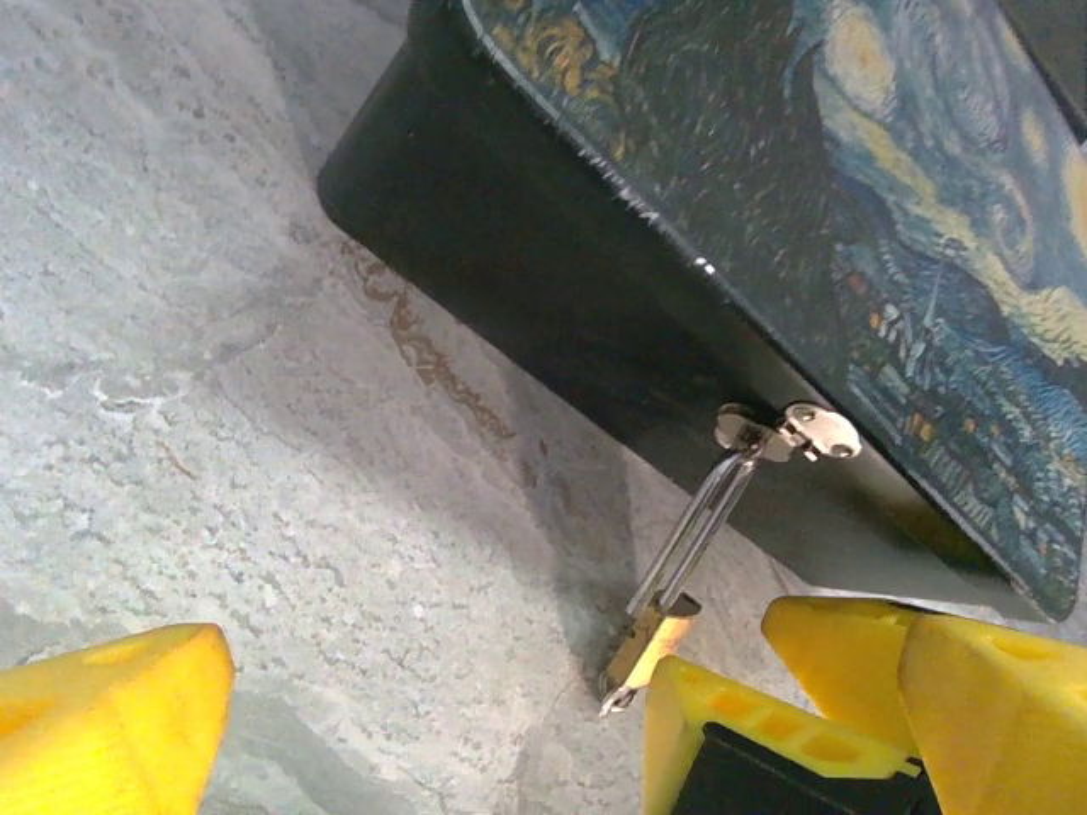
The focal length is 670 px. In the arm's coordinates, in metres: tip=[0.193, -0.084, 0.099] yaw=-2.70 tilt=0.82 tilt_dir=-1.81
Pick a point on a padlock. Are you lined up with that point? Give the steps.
Padlock: at (654, 640)
Where the gripper would land if lowered straight down: (358, 594)
Gap right in the image ≈ 0.081 m
Gap up in the image ≈ -0.016 m
Image right, in the arm's axes = (cos(yaw), sin(yaw)) = (cos(-2.70), sin(-2.70)) = (-0.904, -0.427)
Image up, in the arm's axes = (-sin(yaw), cos(yaw)) = (0.427, -0.904)
Move = gap right * image right + gap up * image up = 0.081 * (-0.904, -0.427) + (-0.016) * (0.427, -0.904) = (-0.080, -0.020) m
Goal = tip + move = (0.193, -0.084) + (-0.080, -0.020) = (0.113, -0.104) m
Length of the move = sqrt((-0.080)^2 + (-0.020)^2) = 0.082 m
Lined up (within 0.02 m)? 0.082 >= 0.02, so no
